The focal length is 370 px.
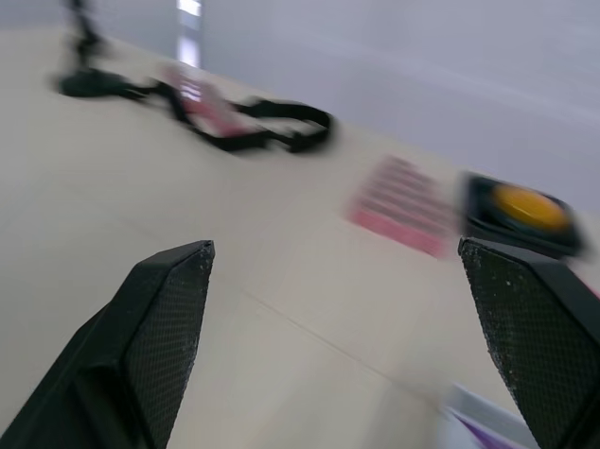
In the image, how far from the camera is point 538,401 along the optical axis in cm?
6.9

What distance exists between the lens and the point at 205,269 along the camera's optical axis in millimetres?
97

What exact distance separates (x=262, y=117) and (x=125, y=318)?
48.0 centimetres

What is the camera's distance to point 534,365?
2.76 inches

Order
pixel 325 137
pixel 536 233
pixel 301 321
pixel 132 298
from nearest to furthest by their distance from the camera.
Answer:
pixel 132 298 < pixel 301 321 < pixel 536 233 < pixel 325 137

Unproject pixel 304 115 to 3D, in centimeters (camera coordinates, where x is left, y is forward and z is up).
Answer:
(-0.6, 53.1, 15.6)

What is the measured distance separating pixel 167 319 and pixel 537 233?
14.95 inches

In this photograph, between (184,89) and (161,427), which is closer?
(161,427)

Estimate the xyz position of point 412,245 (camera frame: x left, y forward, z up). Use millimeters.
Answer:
(-96, 316, -18)

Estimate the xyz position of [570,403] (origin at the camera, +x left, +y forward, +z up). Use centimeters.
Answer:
(-4.5, 6.1, -3.0)

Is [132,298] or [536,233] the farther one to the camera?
[536,233]

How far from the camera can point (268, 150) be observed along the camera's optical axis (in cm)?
44.6

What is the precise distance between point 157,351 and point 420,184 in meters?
0.39

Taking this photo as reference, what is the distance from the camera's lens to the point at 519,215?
0.36 meters

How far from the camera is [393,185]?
0.40 m

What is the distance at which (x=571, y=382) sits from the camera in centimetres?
6.1

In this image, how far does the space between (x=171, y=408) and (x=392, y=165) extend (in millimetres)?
412

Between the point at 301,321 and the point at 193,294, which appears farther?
the point at 301,321

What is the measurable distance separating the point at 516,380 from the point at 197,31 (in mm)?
931

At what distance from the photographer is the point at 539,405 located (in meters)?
0.07

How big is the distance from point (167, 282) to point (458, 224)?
345 millimetres

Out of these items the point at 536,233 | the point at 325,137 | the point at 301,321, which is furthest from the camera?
the point at 325,137

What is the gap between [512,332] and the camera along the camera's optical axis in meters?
0.08
